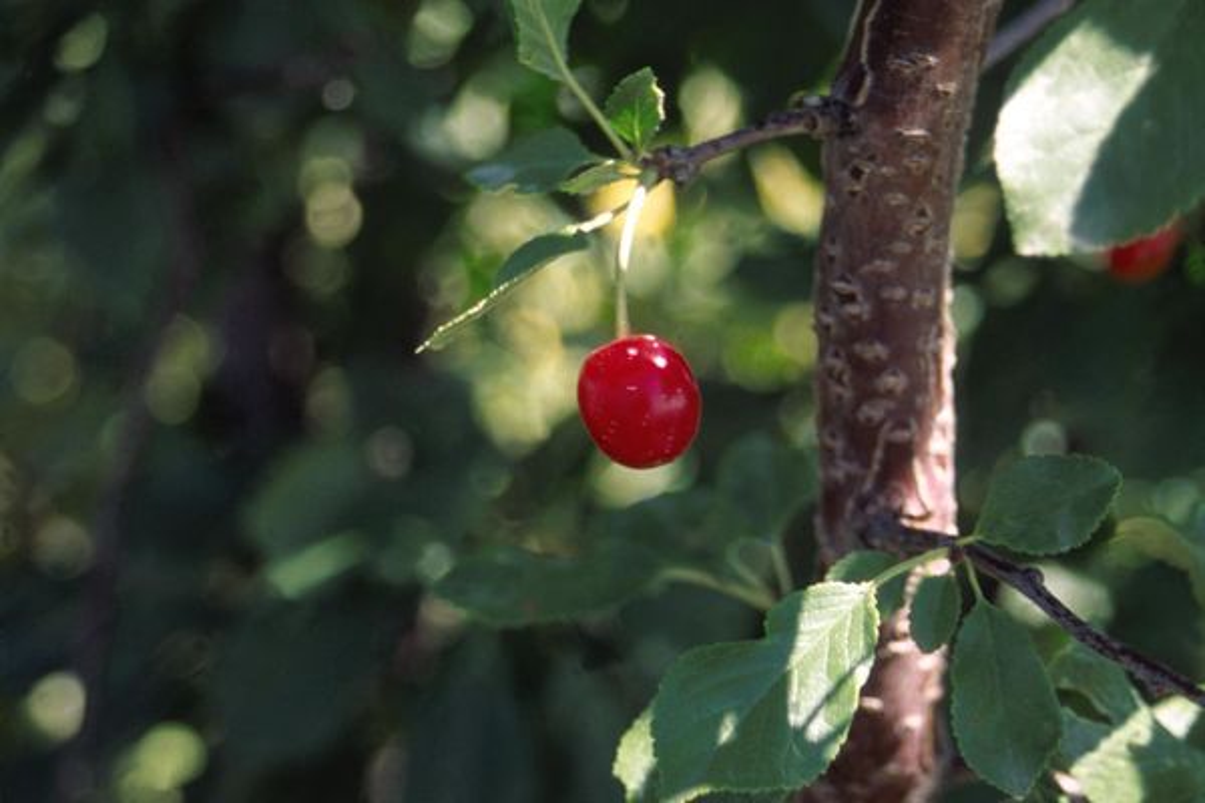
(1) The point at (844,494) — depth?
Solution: 0.412 m
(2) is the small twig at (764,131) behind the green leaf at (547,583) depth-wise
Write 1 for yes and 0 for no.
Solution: 0
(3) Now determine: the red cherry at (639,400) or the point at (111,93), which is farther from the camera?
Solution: The point at (111,93)
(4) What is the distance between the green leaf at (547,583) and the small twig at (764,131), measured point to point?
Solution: 0.136 m
